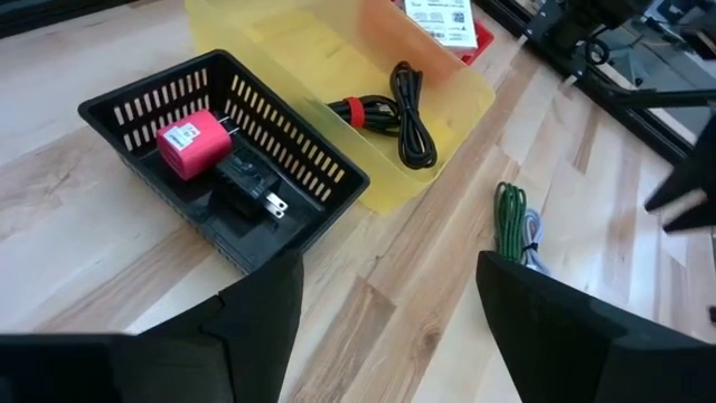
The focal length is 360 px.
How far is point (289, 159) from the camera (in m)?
0.30
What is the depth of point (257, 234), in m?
0.27
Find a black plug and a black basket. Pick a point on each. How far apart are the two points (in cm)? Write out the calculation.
Black plug: pixel (247, 186), depth ~ 25.7 cm
Black basket: pixel (209, 83), depth ~ 28.1 cm
Offset in the image plane ~ 9.0 cm
Depth offset = 28.1 - 25.7 = 2.4 cm
Straight-line distance = sqrt(offset in the image plane**2 + depth offset**2) = sqrt(9.0**2 + 2.4**2) = 9.3 cm
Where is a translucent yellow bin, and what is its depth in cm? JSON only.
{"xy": [321, 48], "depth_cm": 40.6}
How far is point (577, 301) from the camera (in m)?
0.07
